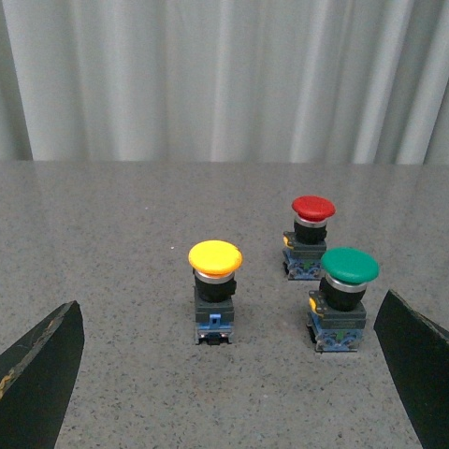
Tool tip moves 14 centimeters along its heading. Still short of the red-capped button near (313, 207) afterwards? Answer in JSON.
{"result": true}
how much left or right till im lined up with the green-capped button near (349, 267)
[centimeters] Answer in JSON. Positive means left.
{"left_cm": -10.3}
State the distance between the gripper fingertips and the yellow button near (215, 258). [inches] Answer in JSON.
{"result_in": 6.6}
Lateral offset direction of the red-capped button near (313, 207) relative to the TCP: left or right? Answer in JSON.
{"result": "right"}
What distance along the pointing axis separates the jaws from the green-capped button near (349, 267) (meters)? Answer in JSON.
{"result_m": 0.134}
